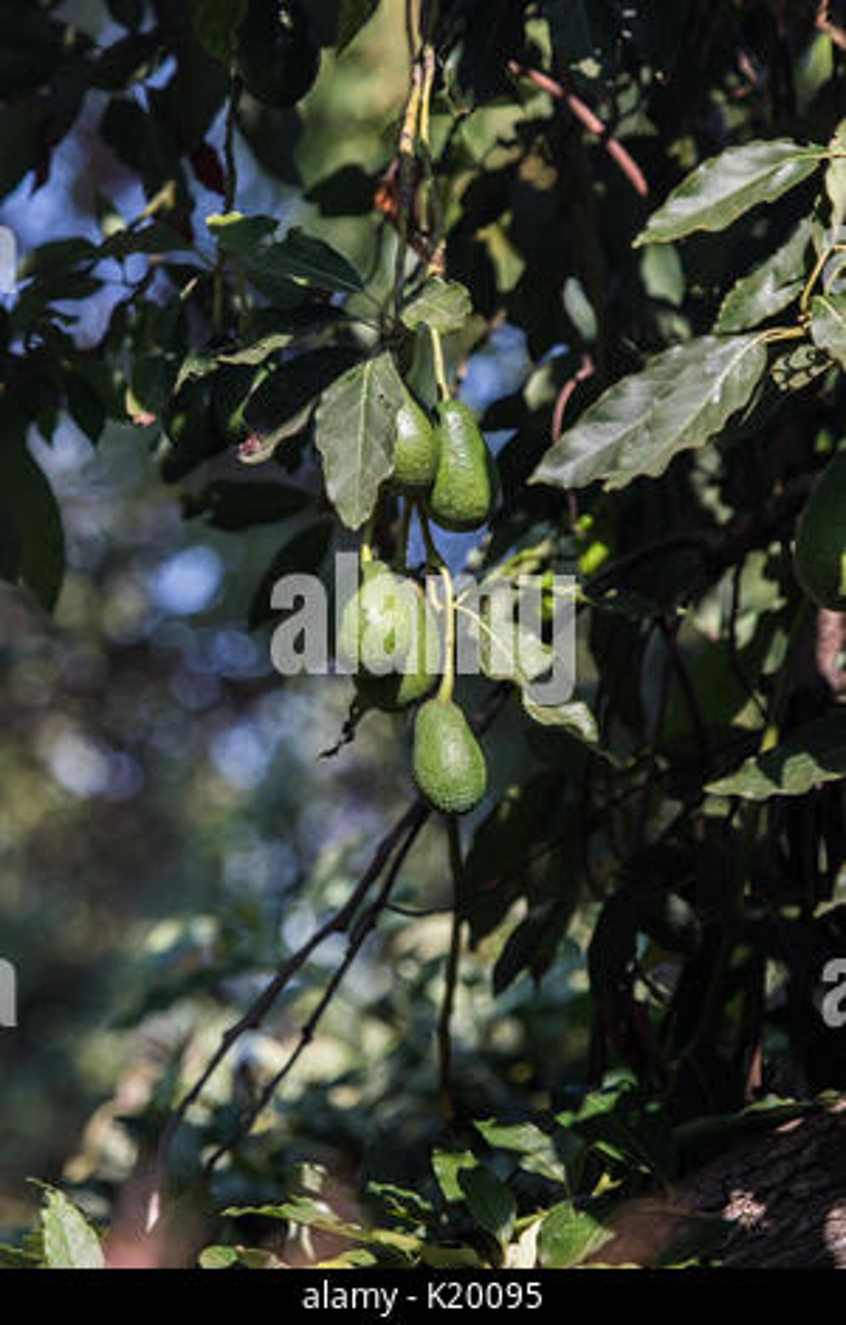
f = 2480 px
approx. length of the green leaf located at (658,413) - 0.2 metres
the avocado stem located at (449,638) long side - 0.1 metres
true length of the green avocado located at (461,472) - 0.1 metres
